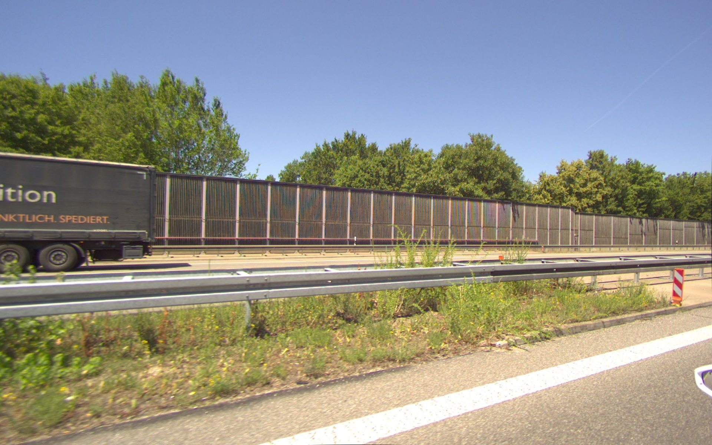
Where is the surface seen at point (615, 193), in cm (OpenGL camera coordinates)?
(3360, 395, -4786)

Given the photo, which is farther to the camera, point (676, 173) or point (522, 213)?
point (676, 173)

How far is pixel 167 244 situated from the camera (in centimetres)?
1524

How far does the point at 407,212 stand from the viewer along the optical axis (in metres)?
29.9

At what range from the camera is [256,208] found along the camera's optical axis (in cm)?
2396

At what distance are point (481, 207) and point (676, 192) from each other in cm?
4490

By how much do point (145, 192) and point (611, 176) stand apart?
5247cm

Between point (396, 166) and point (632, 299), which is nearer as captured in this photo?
point (632, 299)

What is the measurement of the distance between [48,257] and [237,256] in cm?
887

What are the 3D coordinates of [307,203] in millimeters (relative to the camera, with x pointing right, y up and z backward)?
(-3629, 1438, -25700)

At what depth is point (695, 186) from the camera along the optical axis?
5891 cm

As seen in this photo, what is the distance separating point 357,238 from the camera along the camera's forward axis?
27.7 m

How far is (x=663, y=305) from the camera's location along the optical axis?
683 cm

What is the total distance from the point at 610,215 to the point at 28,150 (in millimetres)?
56975

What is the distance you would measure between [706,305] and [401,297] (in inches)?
246

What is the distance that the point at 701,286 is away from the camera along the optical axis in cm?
886

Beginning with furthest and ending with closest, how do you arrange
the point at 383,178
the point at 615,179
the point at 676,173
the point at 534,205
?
the point at 676,173 > the point at 615,179 > the point at 383,178 > the point at 534,205

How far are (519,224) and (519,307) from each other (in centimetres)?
3439

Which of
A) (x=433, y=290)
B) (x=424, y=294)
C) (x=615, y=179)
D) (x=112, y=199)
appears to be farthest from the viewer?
(x=615, y=179)

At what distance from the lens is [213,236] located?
2265cm

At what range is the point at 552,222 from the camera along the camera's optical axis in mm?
39597

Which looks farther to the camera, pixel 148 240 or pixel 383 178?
pixel 383 178

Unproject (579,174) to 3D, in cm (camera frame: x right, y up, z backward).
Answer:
(2832, 620, -4683)
